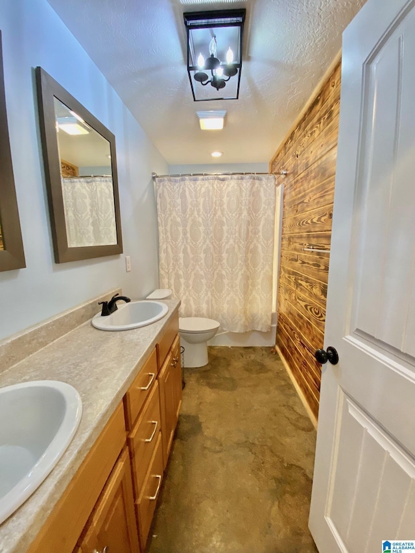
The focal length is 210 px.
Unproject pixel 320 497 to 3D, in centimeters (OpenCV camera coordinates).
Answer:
(47, 91, 89)

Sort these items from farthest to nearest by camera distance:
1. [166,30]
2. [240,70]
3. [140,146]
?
[140,146] > [240,70] > [166,30]

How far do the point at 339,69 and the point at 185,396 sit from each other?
2469 mm

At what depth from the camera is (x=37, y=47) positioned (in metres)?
0.90

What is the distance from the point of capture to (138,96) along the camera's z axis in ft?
5.06

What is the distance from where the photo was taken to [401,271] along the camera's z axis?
21.2 inches

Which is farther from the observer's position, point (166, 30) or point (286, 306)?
point (286, 306)

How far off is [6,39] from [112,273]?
110cm

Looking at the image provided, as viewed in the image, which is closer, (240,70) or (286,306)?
(240,70)

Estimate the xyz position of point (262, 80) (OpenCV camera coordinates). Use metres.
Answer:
(0.36, -1.27, 1.40)

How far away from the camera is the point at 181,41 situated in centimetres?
114

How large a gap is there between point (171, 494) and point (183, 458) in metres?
0.19

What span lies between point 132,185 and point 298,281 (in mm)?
1633

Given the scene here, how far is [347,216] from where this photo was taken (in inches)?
27.9

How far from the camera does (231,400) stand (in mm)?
1794

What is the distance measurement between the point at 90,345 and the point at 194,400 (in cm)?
121

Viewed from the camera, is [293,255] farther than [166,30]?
Yes

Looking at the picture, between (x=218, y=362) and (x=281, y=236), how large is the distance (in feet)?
5.09

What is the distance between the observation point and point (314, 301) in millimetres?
1543

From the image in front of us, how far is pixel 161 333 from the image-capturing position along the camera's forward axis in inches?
42.7

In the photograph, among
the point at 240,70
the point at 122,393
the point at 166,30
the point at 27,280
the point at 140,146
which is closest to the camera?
the point at 122,393

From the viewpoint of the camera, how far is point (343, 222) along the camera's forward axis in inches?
28.7

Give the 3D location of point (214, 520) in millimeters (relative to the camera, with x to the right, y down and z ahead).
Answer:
(36, 1171, 1029)
